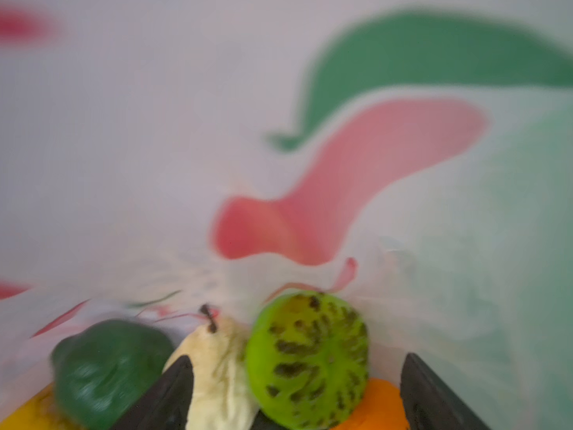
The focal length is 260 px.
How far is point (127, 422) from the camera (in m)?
0.064
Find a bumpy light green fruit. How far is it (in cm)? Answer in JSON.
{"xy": [307, 348], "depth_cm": 15.0}
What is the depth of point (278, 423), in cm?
16.0
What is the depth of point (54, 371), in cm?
17.7
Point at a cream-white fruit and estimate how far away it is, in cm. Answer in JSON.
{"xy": [223, 409], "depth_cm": 16.1}
